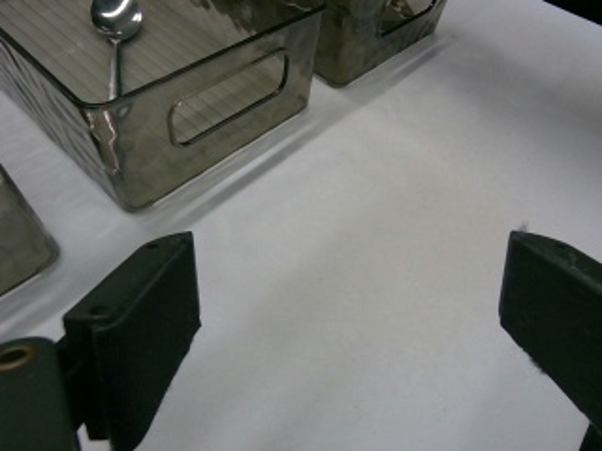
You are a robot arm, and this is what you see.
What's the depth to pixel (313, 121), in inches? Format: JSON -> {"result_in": 11.6}
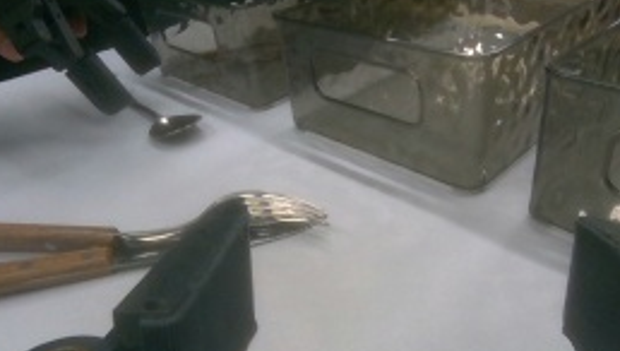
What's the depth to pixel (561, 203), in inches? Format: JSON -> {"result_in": 9.2}
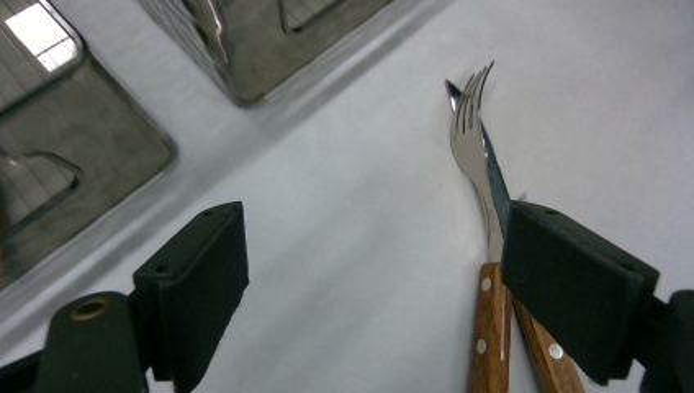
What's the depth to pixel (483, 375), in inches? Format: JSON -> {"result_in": 5.8}
